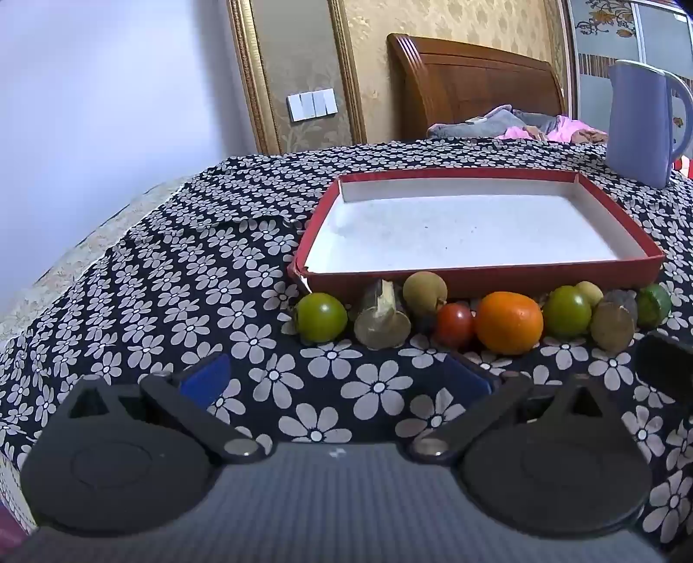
The width across the green tomato at (321, 317) works out to 0.03 m.
A string stretched from the cloth at (195, 282) to the small red tomato at (453, 333) would measure 0.24 m.
The cloth at (195, 282) appears at a camera distance of 0.30 m.
